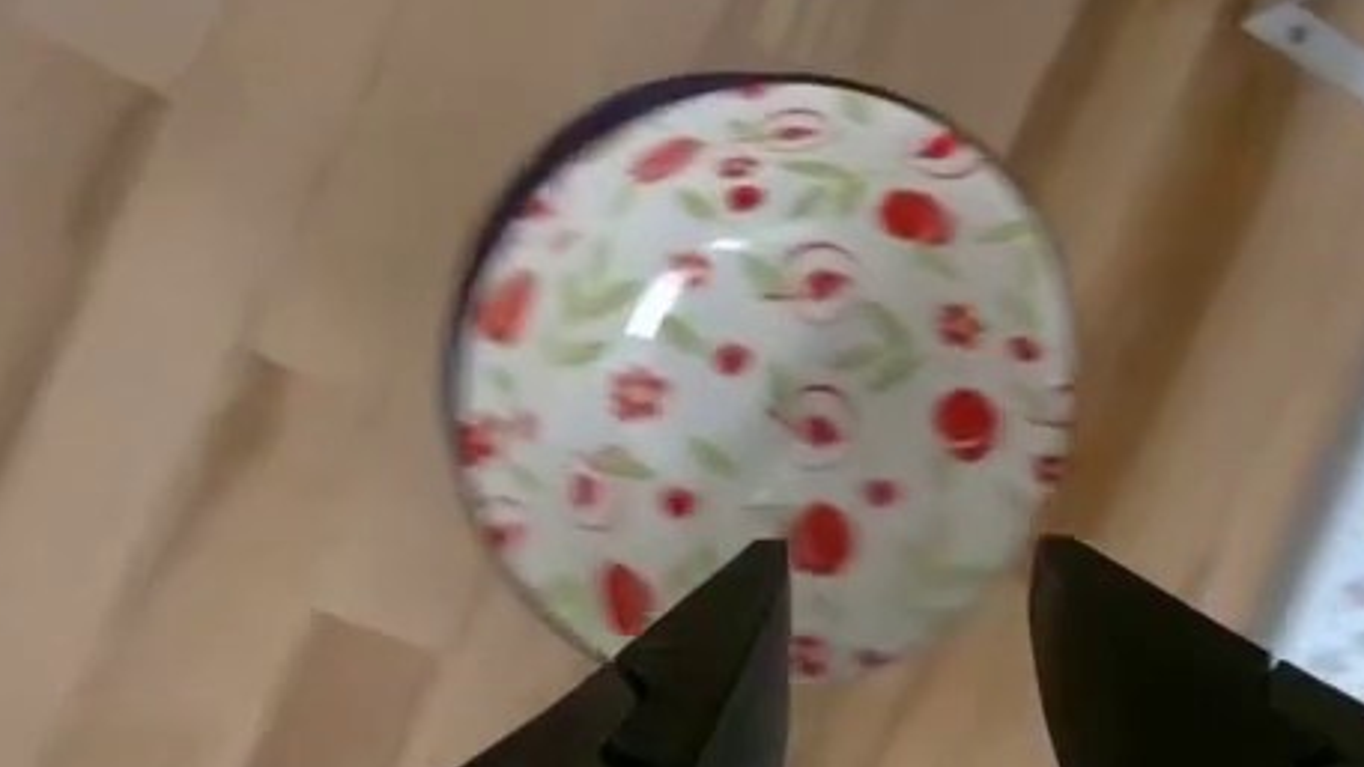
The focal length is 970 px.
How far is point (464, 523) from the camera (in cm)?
28.9
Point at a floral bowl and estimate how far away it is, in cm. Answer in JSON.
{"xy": [762, 359], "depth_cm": 22.7}
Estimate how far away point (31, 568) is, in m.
0.267
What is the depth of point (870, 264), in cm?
22.1
